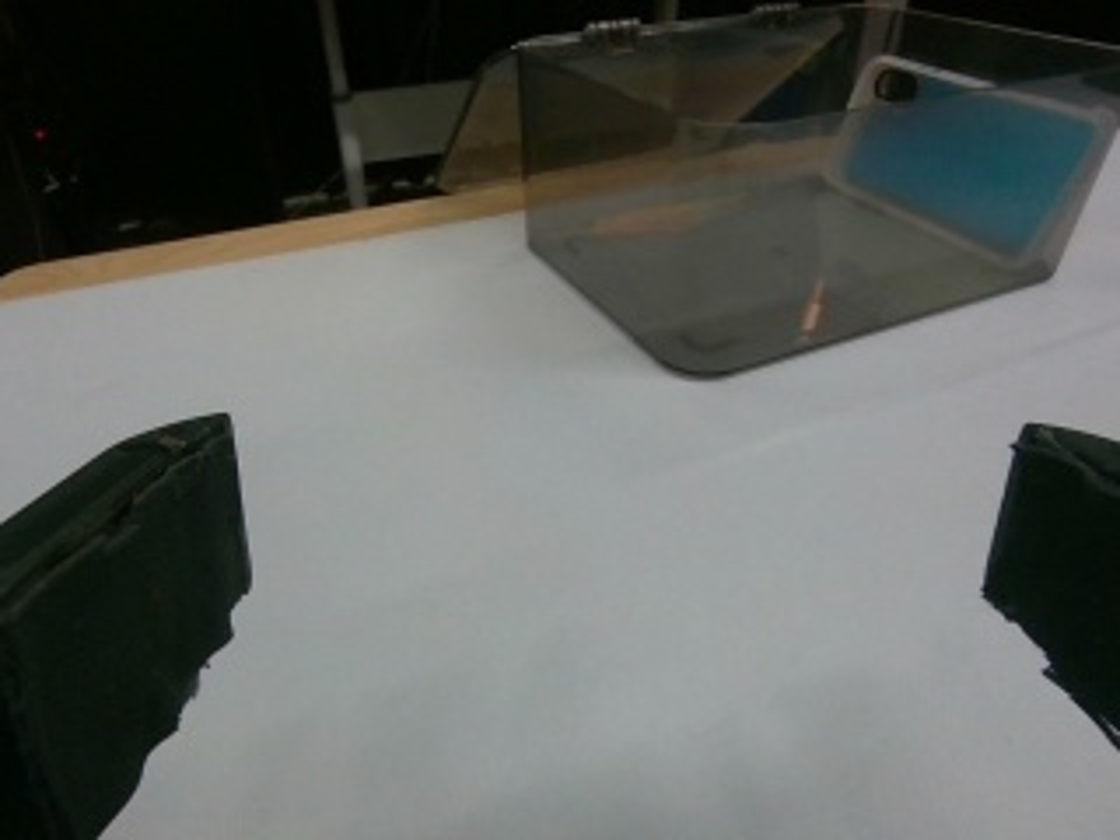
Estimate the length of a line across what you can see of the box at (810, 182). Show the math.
Real size ≈ 25.9 cm
Endpoints: (528, 216), (1108, 148)
Size in the image = √((1108 − 528)² + (216 − 148)²) = 584 px
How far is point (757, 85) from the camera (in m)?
0.44
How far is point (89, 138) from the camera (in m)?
1.50
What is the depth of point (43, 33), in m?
1.39
